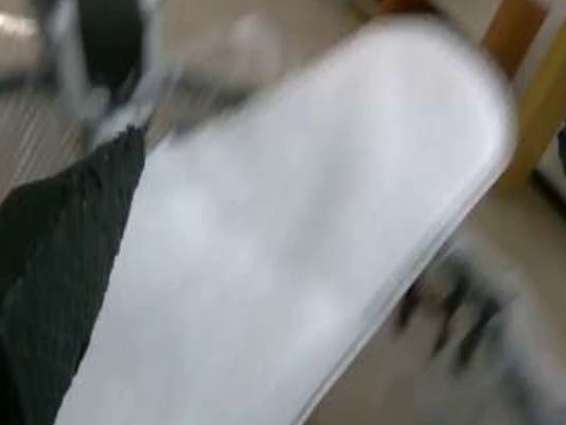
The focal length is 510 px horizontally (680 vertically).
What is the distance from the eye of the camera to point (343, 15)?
204.0 centimetres

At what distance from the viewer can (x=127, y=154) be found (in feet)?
0.372

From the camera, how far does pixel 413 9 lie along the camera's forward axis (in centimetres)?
176.5

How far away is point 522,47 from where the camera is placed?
1660 mm

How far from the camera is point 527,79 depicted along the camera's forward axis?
1.830m

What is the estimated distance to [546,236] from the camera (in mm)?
1605

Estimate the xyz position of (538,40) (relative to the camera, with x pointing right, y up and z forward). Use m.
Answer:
(0.951, 0.480, 1.817)

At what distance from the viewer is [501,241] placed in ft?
4.616

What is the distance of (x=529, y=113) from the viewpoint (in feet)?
4.895
